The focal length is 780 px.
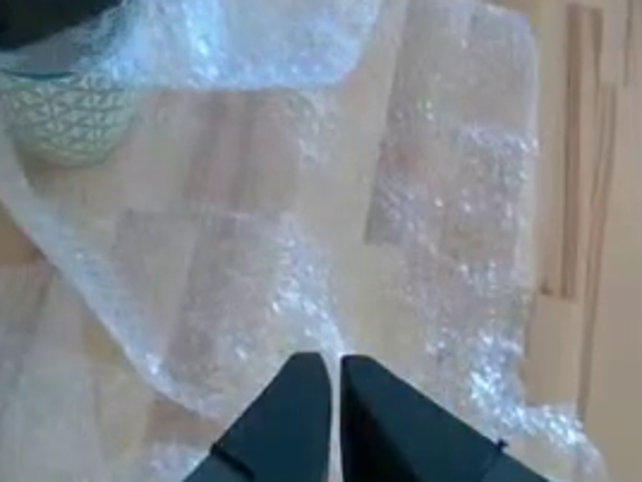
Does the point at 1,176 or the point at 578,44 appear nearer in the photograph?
the point at 1,176

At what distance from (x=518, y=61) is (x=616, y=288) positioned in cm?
15.6

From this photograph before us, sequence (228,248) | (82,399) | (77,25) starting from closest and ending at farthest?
(77,25) < (82,399) < (228,248)

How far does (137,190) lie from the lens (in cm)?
42.7

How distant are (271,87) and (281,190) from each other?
6.8 cm

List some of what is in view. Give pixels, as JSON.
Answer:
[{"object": "green-patterned mug", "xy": [70, 106]}]

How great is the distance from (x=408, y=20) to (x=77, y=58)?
10.02 inches

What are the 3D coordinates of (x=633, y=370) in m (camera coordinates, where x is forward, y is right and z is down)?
(0.442, 0.173, 0.072)

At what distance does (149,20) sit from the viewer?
470mm

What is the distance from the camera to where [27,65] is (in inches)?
11.71

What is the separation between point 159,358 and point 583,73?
0.323 metres

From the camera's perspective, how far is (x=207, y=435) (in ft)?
1.268

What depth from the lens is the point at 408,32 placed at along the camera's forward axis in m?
0.498

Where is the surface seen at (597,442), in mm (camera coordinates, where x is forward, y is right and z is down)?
(423, 147, 108)

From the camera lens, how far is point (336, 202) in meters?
0.446

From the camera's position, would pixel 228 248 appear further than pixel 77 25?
Yes

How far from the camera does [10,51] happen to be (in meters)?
0.277

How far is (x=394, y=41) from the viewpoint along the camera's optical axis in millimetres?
494
